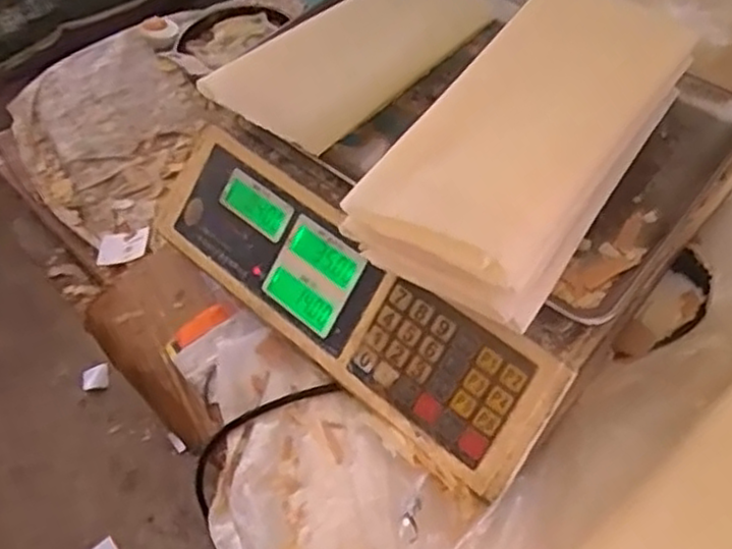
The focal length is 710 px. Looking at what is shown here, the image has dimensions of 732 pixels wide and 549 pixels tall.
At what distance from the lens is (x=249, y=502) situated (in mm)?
466

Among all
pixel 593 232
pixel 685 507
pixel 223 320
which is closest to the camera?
pixel 685 507

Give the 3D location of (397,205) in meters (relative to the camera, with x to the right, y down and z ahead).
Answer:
(0.017, -0.038, 0.384)

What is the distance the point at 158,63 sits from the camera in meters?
0.777

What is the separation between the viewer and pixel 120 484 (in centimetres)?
99.0

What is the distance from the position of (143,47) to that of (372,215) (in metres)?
0.546

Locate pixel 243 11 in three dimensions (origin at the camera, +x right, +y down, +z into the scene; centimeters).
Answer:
(-14.0, -30.1, 80.5)

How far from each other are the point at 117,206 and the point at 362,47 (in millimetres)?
302

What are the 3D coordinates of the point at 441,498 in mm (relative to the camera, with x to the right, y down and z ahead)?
(46, 134, 439)

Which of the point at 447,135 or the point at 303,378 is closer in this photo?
the point at 447,135

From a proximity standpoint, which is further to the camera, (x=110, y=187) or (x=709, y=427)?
(x=110, y=187)

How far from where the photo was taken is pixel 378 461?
1.455ft

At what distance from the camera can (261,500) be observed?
18.33 inches

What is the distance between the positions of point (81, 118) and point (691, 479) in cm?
64.9

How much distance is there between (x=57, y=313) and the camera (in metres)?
1.146

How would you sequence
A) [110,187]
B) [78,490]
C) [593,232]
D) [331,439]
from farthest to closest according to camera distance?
1. [78,490]
2. [110,187]
3. [331,439]
4. [593,232]

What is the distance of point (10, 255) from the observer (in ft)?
3.995

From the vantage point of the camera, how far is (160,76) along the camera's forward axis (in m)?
0.770

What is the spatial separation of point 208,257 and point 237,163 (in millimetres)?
74

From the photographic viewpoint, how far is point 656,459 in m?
0.426

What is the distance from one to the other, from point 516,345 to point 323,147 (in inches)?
7.20

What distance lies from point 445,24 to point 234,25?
0.338 m
